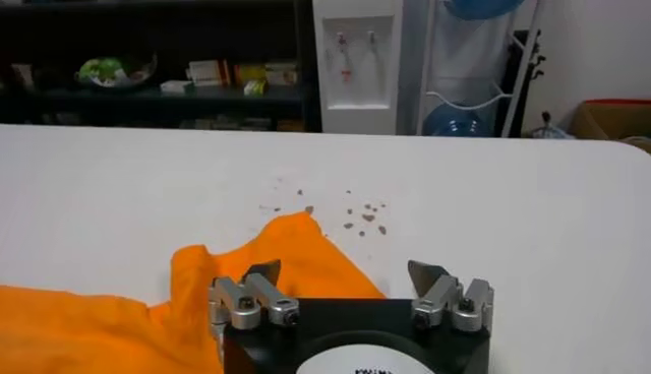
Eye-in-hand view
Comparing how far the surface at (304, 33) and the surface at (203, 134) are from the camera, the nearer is the surface at (203, 134).
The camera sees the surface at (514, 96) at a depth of 1.21 meters.
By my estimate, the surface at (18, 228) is 0.31 meters from the camera.
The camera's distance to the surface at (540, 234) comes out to 0.26 meters.
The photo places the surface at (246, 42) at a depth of 1.55 meters.
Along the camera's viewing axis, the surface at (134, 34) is 1.61 meters out.
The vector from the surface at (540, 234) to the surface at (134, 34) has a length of 1.92 meters.
